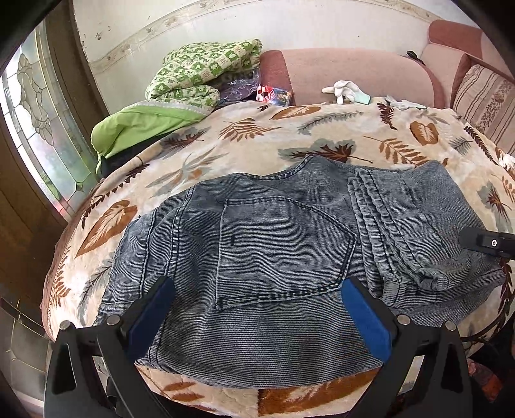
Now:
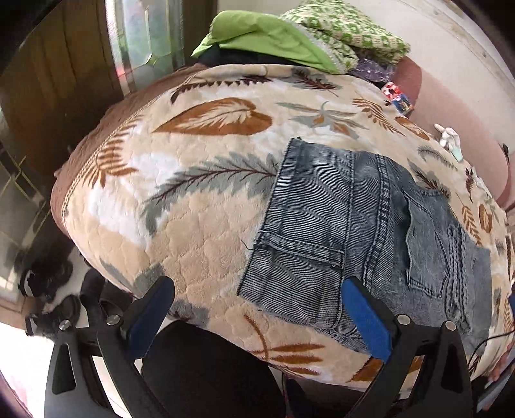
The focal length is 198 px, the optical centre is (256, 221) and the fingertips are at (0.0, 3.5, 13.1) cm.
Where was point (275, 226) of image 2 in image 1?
[105, 297]
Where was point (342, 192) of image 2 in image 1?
[141, 251]
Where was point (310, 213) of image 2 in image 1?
[120, 280]
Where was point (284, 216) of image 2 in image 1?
[110, 288]
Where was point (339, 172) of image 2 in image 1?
[140, 236]
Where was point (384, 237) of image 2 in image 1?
[174, 272]
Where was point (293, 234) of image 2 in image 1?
[112, 299]
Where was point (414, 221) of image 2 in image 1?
[232, 227]
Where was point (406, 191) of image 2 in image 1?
[234, 197]
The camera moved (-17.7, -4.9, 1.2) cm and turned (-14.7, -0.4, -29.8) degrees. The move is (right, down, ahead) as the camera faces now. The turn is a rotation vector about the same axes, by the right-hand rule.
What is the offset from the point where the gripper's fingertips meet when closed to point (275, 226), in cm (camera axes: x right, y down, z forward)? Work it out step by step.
Match in image 1: (105, 297)
Lens distortion: too large to triangulate
Depth by eye ≈ 14.1 cm
Right of the camera = (x − centre x) × depth / focal length = (275 − 256) × 14.1 / 198 = 1.4 cm
Down from the camera = (y − centre y) × depth / focal length = (226 − 221) × 14.1 / 198 = 0.4 cm
From the fingertips = (right, down, depth) − fingertips = (1.4, 0.4, 14.1) − (0.0, 3.5, 13.1) = (1.4, -3.1, 1.0) cm
Is that point where the fingertips would close? no
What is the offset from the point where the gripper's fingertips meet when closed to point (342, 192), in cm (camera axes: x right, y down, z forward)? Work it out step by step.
Match in image 1: (141, 251)
Lens distortion: too large to triangulate
Depth by eye ≈ 15.6 cm
Right of the camera ≈ 7.3 cm
Down from the camera ≈ -2.5 cm
From the fingertips = (right, down, depth) − fingertips = (7.3, -2.5, 15.6) − (0.0, 3.5, 13.1) = (7.3, -6.0, 2.5) cm
Is that point where the fingertips would close? no
